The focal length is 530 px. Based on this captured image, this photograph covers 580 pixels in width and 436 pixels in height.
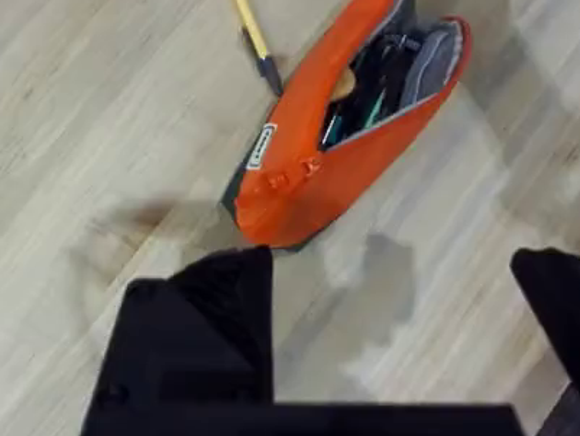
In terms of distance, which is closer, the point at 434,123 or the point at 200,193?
the point at 200,193

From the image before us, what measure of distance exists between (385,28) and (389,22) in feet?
0.043

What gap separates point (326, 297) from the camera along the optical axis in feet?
1.431

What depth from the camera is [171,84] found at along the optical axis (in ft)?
1.414

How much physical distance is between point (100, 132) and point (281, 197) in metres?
0.173

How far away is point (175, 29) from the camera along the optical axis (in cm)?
43.5

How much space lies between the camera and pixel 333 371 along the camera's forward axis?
0.433 metres

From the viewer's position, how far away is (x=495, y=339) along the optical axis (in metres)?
0.453

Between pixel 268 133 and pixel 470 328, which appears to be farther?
pixel 470 328

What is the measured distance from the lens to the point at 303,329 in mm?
432

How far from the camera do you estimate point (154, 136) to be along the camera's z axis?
0.426m

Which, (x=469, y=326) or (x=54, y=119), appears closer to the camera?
(x=54, y=119)

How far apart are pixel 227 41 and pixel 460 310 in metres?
0.300

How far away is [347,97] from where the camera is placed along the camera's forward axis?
0.413 metres

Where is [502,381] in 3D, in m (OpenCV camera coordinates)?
(0.180, 0.138, 0.451)

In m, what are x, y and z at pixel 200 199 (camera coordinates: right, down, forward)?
(-0.073, -0.015, 0.428)

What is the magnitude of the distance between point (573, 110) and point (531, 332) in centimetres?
20.0
